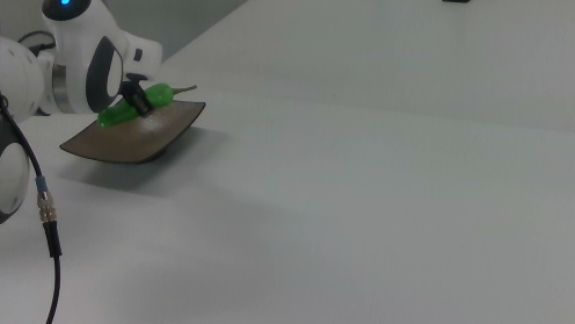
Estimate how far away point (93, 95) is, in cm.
101.6
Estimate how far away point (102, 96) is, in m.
1.030
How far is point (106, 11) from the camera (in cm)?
105.4
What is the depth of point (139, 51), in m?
1.145
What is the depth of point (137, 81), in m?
1.215
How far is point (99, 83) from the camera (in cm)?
101.6
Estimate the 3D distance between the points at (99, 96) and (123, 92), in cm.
18.7
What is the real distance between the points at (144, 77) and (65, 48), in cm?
16.0
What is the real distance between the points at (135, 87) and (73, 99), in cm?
20.9
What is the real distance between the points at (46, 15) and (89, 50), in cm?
7.5
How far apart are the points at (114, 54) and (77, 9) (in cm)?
8.2
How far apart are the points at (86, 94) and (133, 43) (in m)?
0.166
